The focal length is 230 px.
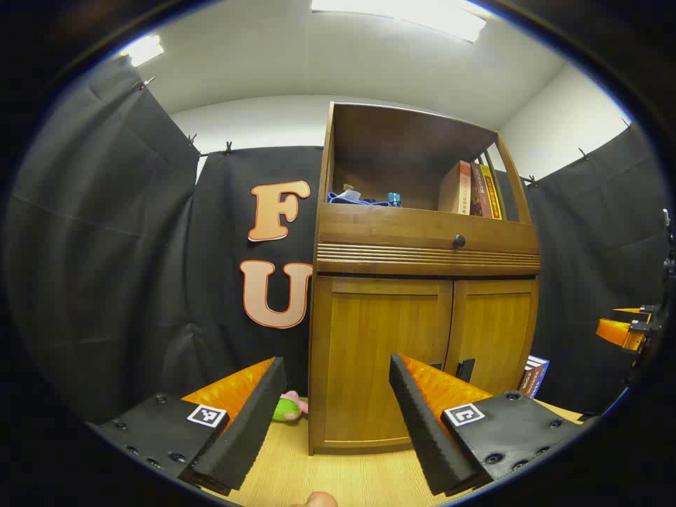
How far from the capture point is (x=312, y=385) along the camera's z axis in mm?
377

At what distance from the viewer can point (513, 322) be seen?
385mm

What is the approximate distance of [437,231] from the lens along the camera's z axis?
426 millimetres

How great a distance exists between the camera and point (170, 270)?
29.01 inches

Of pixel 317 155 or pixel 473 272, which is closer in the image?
pixel 473 272

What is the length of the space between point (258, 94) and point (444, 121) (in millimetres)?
2466

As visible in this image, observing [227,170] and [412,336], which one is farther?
[227,170]

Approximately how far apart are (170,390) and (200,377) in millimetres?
183

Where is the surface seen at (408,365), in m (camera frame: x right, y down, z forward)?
(0.046, 0.082, 0.125)

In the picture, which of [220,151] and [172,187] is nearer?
[172,187]

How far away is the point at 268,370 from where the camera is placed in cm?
12.0

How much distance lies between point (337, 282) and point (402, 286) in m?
0.124

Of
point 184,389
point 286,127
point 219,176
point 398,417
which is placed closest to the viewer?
point 398,417

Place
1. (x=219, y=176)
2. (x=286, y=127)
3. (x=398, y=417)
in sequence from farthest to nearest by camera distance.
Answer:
(x=286, y=127), (x=219, y=176), (x=398, y=417)

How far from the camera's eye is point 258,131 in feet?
5.553

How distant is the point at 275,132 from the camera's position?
1.675m

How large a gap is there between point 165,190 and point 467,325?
3.811 feet

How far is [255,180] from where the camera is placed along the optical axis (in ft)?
3.314

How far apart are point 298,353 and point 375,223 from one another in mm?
729

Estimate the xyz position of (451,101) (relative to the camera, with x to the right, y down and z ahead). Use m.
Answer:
(1.260, -1.919, 1.708)

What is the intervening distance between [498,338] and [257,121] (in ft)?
7.959

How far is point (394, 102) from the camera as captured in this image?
76.74 inches

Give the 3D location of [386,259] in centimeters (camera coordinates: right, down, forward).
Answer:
(9.0, 1.3, 41.4)
